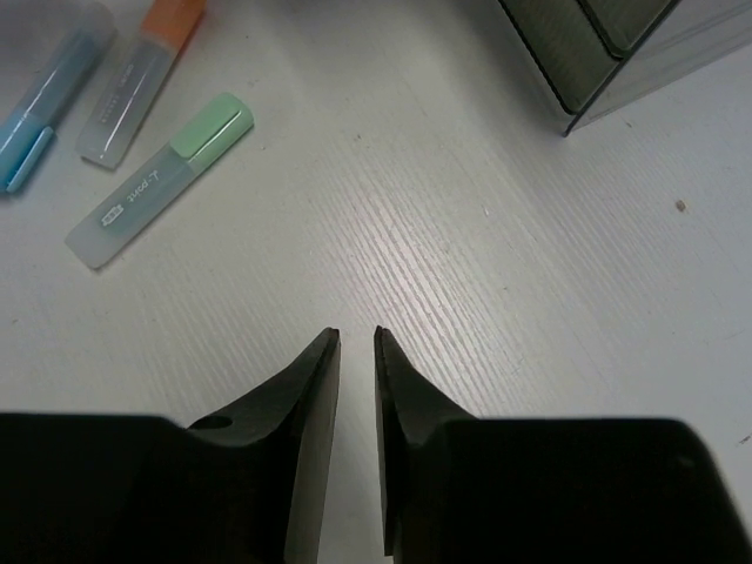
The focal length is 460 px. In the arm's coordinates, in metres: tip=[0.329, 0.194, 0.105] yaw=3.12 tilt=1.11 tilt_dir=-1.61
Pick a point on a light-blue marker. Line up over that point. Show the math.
Light-blue marker: at (27, 132)
Going straight down, the gripper lands at: (358, 360)
Gap right in the picture ~ -0.177 m
Gap up in the picture ~ 0.115 m
Picture right, in the arm's axes = (cos(yaw), sin(yaw)) = (cos(3.12), sin(3.12)) = (-1.000, 0.022)
Picture up, in the arm's axes = (-sin(yaw), cos(yaw)) = (-0.022, -1.000)
Move = gap right * picture right + gap up * picture up = -0.177 * (-1.000, 0.022) + 0.115 * (-0.022, -1.000) = (0.174, -0.119) m
New position = tip + move = (0.329, 0.194) + (0.174, -0.119) = (0.503, 0.075) m
Length of the move = sqrt(0.174**2 + (-0.119)**2) = 0.211 m
Lined up before moving (within 0.02 m)? 0.211 >= 0.02, so no
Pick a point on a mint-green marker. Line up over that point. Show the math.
Mint-green marker: at (223, 122)
Going straight down, the gripper lands at: (358, 360)
Gap right in the picture ~ -0.075 m
Gap up in the picture ~ 0.124 m
Picture right, in the arm's axes = (cos(yaw), sin(yaw)) = (cos(3.12), sin(3.12)) = (-1.000, 0.022)
Picture up, in the arm's axes = (-sin(yaw), cos(yaw)) = (-0.022, -1.000)
Move = gap right * picture right + gap up * picture up = -0.075 * (-1.000, 0.022) + 0.124 * (-0.022, -1.000) = (0.072, -0.126) m
New position = tip + move = (0.329, 0.194) + (0.072, -0.126) = (0.401, 0.068) m
Length of the move = sqrt(0.072**2 + (-0.126)**2) = 0.145 m
Lined up before moving (within 0.02 m)? 0.145 >= 0.02, so no
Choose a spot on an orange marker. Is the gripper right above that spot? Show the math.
Orange marker: at (108, 134)
Going straight down, the gripper lands at: (358, 360)
Gap right in the picture ~ -0.137 m
Gap up in the picture ~ 0.117 m
Picture right, in the arm's axes = (cos(yaw), sin(yaw)) = (cos(3.12), sin(3.12)) = (-1.000, 0.022)
Picture up, in the arm's axes = (-sin(yaw), cos(yaw)) = (-0.022, -1.000)
Move = gap right * picture right + gap up * picture up = -0.137 * (-1.000, 0.022) + 0.117 * (-0.022, -1.000) = (0.134, -0.120) m
New position = tip + move = (0.329, 0.194) + (0.134, -0.120) = (0.463, 0.074) m
Length of the move = sqrt(0.134**2 + (-0.120)**2) = 0.180 m
Lined up (within 0.02 m)? 0.180 >= 0.02, so no
